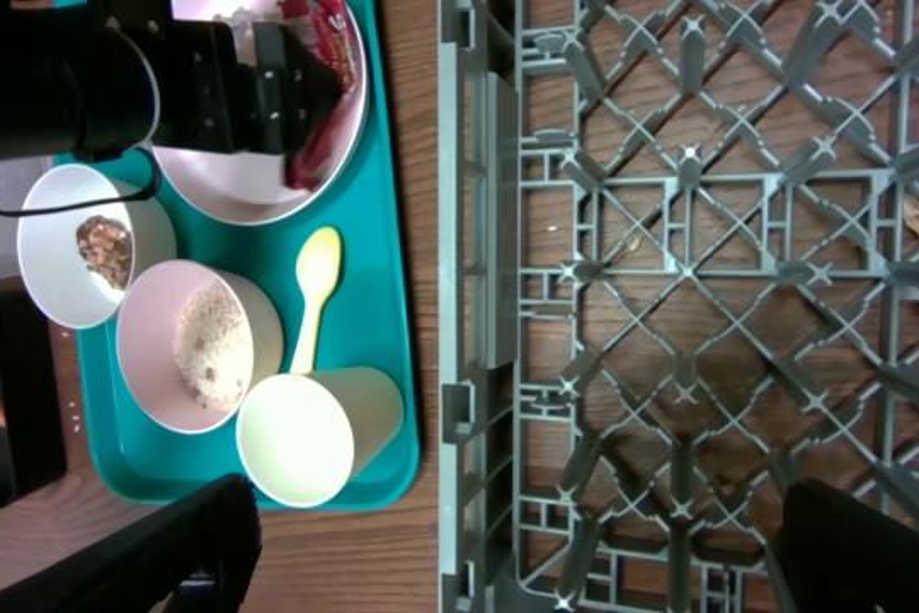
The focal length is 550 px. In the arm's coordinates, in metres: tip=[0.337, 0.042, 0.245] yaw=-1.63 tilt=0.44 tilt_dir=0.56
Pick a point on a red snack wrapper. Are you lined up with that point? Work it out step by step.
Red snack wrapper: pixel (331, 26)
Spot straight below the gripper: (627, 335)
Offset right in the image ≈ -0.194 m
Offset up in the image ≈ 0.196 m
Image right, in the arm's axes = (cos(yaw), sin(yaw)) = (cos(-1.63), sin(-1.63)) = (-0.059, -0.998)
Image up, in the arm's axes = (-sin(yaw), cos(yaw)) = (0.998, -0.059)
Move = offset right × image right + offset up × image up = -0.194 × (-0.059, -0.998) + 0.196 × (0.998, -0.059) = (0.207, 0.182) m
Goal = tip + move = (0.337, 0.042) + (0.207, 0.182) = (0.544, 0.224) m
Length of the move = √(0.207² + 0.182²) = 0.276 m
Lined up (within 0.02 m)? 0.276 ≥ 0.02, so no
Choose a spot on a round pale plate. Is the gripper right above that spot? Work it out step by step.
Round pale plate: pixel (228, 186)
Spot straight below the gripper: (627, 335)
Offset right in the image ≈ -0.291 m
Offset up in the image ≈ 0.097 m
Image right, in the arm's axes = (cos(yaw), sin(yaw)) = (cos(-1.63), sin(-1.63)) = (-0.059, -0.998)
Image up, in the arm's axes = (-sin(yaw), cos(yaw)) = (0.998, -0.059)
Move = offset right × image right + offset up × image up = -0.291 × (-0.059, -0.998) + 0.097 × (0.998, -0.059) = (0.114, 0.285) m
Goal = tip + move = (0.337, 0.042) + (0.114, 0.285) = (0.451, 0.327) m
Length of the move = √(0.114² + 0.285²) = 0.307 m
Lined up (within 0.02 m)? 0.307 ≥ 0.02, so no
